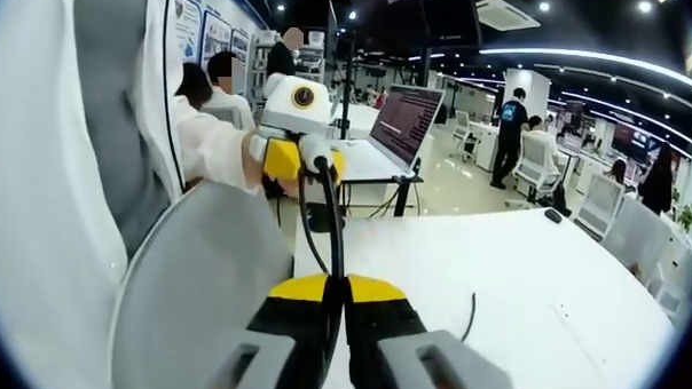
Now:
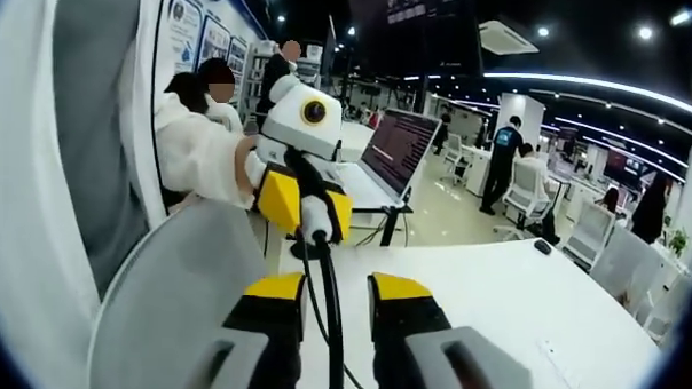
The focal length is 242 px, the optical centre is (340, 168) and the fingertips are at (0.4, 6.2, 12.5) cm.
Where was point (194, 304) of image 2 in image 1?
[214, 278]
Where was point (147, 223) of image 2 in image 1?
[168, 199]
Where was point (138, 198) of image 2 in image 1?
[159, 177]
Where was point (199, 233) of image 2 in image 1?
[216, 210]
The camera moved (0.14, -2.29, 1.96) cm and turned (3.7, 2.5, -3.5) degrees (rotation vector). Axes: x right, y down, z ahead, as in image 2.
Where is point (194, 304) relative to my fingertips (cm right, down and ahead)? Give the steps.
In image 1: (214, 278)
Lens distortion: too large to triangulate
Estimated depth ≈ 22.5 cm
Right of the camera ≈ -18.3 cm
Down from the camera ≈ 17.1 cm
Offset = (right, down, depth) − fingertips = (-18.3, 17.1, 22.5) − (0.4, 6.2, 12.5) = (-18.7, 10.9, 10.0) cm
Between the fingers? no
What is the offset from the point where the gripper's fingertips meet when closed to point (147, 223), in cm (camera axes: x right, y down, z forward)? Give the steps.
In image 1: (168, 199)
Lens distortion: too large to triangulate
Estimated depth ≈ 21.3 cm
Right of the camera ≈ -22.9 cm
Down from the camera ≈ 6.6 cm
Offset = (right, down, depth) − fingertips = (-22.9, 6.6, 21.3) − (0.4, 6.2, 12.5) = (-23.3, 0.4, 8.8) cm
Between the fingers? no
